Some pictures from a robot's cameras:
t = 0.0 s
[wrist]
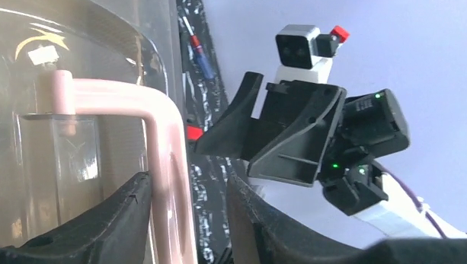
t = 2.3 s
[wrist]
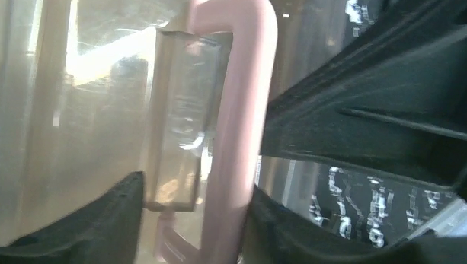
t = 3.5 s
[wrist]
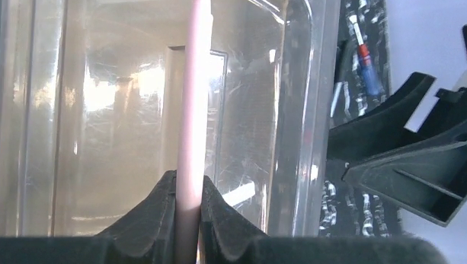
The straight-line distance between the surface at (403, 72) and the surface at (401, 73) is 0.01 metres.
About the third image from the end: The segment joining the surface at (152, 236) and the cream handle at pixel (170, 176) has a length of 0.03 metres.
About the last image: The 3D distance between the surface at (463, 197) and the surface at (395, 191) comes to 0.04 metres.
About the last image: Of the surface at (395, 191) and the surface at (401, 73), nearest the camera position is the surface at (395, 191).
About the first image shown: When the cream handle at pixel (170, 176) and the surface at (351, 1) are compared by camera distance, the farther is the surface at (351, 1).
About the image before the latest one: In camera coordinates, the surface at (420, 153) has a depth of 0.14 metres.
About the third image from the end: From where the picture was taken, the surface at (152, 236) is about 0.15 metres away.
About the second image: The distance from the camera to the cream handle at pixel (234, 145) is 0.12 metres.
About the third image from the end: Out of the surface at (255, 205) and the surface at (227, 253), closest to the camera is the surface at (255, 205).
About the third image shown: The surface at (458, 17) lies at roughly 0.65 metres from the camera.
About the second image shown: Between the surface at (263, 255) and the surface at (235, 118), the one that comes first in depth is the surface at (263, 255).
